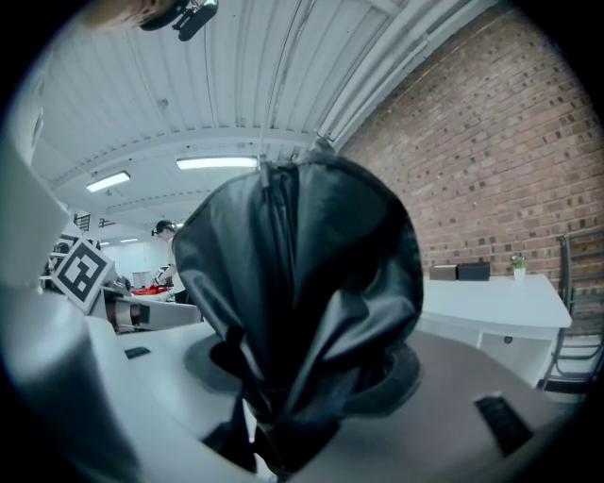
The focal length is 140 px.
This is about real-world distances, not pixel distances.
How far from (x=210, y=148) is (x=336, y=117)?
1.943m

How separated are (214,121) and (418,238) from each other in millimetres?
2754

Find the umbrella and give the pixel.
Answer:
[302,283]

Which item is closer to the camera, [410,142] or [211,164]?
[410,142]

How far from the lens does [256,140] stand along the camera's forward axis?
68.36 inches

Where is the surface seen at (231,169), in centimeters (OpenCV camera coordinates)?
(-142.9, -143.8, 247.3)

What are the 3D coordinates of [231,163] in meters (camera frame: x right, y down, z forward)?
(-1.066, -1.157, 1.823)

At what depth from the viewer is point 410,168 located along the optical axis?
39.90 inches

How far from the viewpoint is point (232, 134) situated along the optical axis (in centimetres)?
158.9

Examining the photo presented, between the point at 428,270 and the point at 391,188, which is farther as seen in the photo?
the point at 391,188

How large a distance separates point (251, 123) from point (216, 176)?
4.884 ft

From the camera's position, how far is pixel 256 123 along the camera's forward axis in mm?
1627

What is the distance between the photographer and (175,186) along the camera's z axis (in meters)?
2.387

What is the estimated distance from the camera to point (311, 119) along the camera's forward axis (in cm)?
172.2

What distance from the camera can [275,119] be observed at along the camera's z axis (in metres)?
1.629

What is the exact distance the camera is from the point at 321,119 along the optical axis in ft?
5.680

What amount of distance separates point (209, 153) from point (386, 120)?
2.583 m
